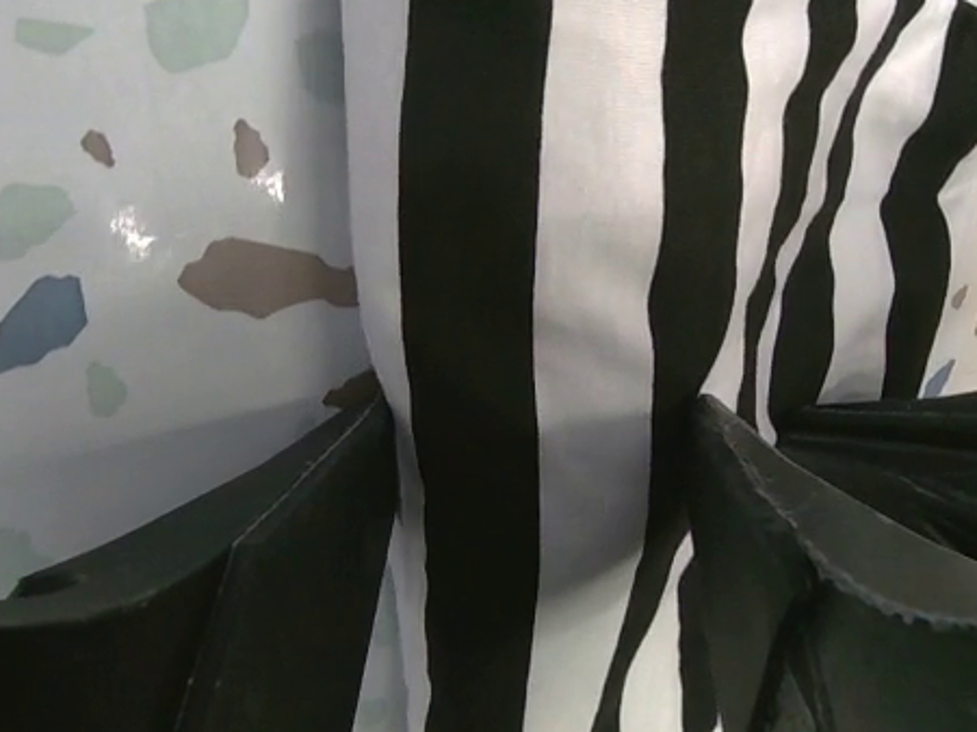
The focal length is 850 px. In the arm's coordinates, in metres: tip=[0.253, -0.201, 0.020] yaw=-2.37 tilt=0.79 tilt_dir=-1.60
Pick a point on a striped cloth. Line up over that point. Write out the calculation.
Striped cloth: at (663, 115)
Going straight down, the gripper lands at: (537, 408)
Error right in the picture ≈ 0.017 m
Error up in the picture ≈ 0.050 m
Picture right, in the arm's axes = (cos(yaw), sin(yaw)) = (cos(-2.37), sin(-2.37)) = (-0.717, -0.697)
Picture up, in the arm's axes = (-sin(yaw), cos(yaw)) = (0.697, -0.717)
Move = error right × picture right + error up × picture up = 0.017 × (-0.717, -0.697) + 0.050 × (0.697, -0.717) = (0.023, -0.048) m
Goal = tip + move = (0.253, -0.201) + (0.023, -0.048) = (0.276, -0.249) m
Distance to move = √(0.023² + (-0.048)²) = 0.053 m
Lined up to begin with (within 0.02 m)? 0.053 ≥ 0.02, so no
